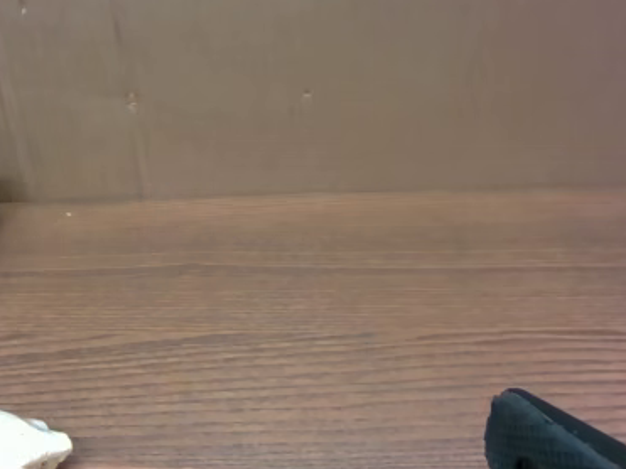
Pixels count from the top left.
From this vantage point, how far off is the surface at column 395, row 275?
Options: 30 centimeters | 48 centimeters
=> 48 centimeters
distance from camera to the surface at column 19, row 196?
Options: 90 centimeters | 62 centimeters
=> 62 centimeters
Depth estimate for the surface at column 324, row 218, please.
Options: 57 centimeters | 115 centimeters
=> 57 centimeters
If you measured straight from the surface at column 387, row 247 to the surface at column 510, row 53 with a ruler, what would you get?
Options: 24 centimeters | 17 centimeters
=> 24 centimeters
